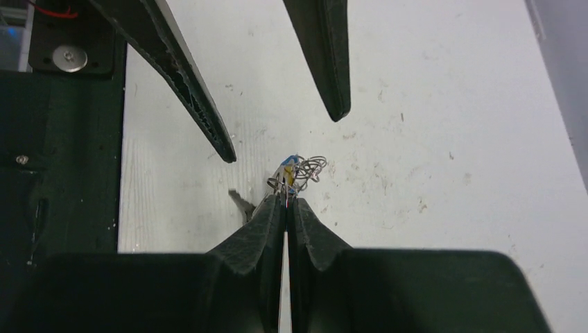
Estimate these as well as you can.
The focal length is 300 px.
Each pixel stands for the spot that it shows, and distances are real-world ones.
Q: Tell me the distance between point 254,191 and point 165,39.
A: ~25.0 cm
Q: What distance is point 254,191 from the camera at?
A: About 32.7 cm from the camera.
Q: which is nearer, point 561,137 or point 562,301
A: I'd say point 562,301.
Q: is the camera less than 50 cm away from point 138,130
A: Yes.
